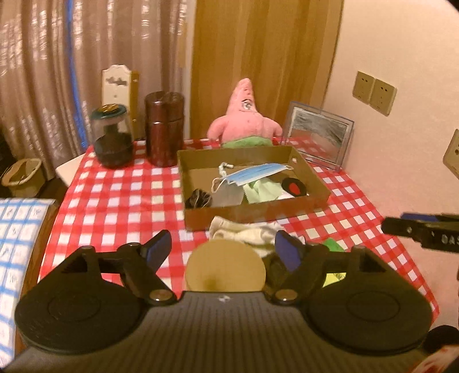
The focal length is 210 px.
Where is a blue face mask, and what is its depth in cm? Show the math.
Pixel: (252, 173)
Endpoints: (211, 187), (282, 164)
Span in the image = √((282 - 211)² + (187 - 164)²) = 75 px
True span ≈ 20.3 cm
Distance from the camera = focal length × true span / span in the image = 210 × 20.3 / 75 = 56.8 cm
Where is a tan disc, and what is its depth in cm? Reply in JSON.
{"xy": [225, 265], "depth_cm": 23.2}
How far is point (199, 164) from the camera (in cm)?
57.9
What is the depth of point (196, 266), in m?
0.23
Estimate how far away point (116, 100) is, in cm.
101.8
